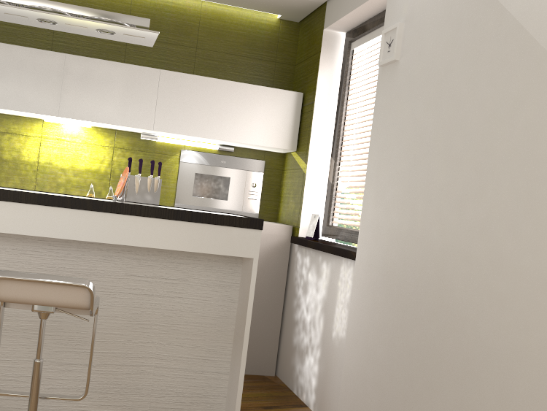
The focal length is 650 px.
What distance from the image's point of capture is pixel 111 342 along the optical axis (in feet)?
10.5

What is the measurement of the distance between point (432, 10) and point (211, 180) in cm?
246

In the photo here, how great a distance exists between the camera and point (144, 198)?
15.3 feet

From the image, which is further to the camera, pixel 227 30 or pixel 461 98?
pixel 227 30

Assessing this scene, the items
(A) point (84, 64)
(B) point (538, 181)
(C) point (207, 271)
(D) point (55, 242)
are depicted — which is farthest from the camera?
(A) point (84, 64)

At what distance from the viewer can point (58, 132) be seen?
182 inches

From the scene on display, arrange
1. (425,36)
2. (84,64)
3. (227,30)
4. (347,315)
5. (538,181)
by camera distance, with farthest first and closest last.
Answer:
1. (227,30)
2. (84,64)
3. (347,315)
4. (425,36)
5. (538,181)

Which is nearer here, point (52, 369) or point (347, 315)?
point (52, 369)

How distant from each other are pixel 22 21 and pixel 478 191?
236 centimetres

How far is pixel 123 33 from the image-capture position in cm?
327

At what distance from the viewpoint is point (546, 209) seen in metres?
2.04

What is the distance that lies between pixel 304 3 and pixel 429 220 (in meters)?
2.48

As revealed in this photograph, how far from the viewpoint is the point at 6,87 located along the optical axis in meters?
4.19

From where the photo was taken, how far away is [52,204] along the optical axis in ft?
9.48

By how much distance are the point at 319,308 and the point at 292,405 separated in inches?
24.5

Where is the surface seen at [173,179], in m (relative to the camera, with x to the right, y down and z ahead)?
(-0.76, -0.20, 4.86)

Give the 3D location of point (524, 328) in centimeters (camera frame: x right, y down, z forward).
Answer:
(78, 38, 207)

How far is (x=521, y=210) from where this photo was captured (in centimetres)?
215

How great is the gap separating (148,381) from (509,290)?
1877 millimetres

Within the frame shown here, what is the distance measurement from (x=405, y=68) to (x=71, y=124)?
2.61 meters

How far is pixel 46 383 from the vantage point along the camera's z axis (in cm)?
310

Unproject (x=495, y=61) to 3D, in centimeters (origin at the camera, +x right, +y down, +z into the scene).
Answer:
(80, -52, 238)

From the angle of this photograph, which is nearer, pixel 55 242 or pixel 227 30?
pixel 55 242
